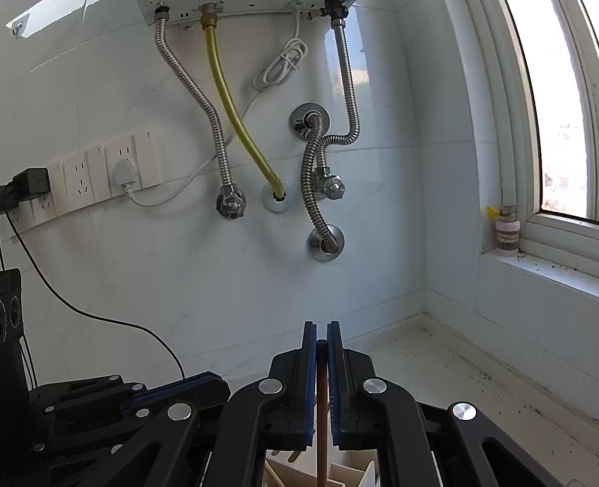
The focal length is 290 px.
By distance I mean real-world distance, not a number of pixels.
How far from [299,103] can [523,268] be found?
0.438 m

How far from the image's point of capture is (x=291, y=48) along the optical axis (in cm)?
37.1

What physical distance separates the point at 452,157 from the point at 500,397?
42.3 cm

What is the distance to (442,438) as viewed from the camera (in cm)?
5.9

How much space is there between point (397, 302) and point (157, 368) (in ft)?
1.648

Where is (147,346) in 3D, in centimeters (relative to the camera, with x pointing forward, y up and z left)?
(45.2, -18.1, 28.1)

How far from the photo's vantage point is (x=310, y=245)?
49.4cm

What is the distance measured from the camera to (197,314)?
0.468 metres

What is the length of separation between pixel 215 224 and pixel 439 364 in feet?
1.572

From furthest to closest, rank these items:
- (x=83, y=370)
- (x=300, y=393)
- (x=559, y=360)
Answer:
(x=83, y=370), (x=559, y=360), (x=300, y=393)

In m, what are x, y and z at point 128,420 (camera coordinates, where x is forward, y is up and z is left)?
(0.098, -0.079, 0.081)

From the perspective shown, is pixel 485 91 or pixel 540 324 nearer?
pixel 540 324

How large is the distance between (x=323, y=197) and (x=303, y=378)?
421 millimetres

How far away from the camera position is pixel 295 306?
1.690ft

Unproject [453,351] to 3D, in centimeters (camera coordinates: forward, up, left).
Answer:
(49.9, -21.7, -31.2)

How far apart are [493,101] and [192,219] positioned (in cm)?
53.7

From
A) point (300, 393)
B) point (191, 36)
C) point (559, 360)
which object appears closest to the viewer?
point (300, 393)

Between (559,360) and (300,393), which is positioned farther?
(559,360)

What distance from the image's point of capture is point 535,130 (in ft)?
1.073

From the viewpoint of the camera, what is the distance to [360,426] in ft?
0.215

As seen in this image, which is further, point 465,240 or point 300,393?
point 465,240

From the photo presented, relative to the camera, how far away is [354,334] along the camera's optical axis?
0.564 meters

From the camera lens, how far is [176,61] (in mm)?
322
